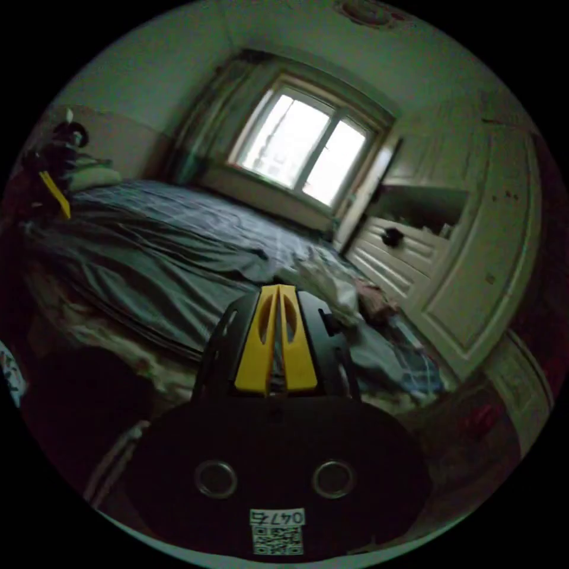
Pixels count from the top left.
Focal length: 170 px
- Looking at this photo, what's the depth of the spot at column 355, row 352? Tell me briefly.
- Around 0.63 m.
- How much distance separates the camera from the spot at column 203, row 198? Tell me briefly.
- That's 1.86 m.
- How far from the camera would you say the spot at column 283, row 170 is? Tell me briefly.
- 2.80 m, roughly.
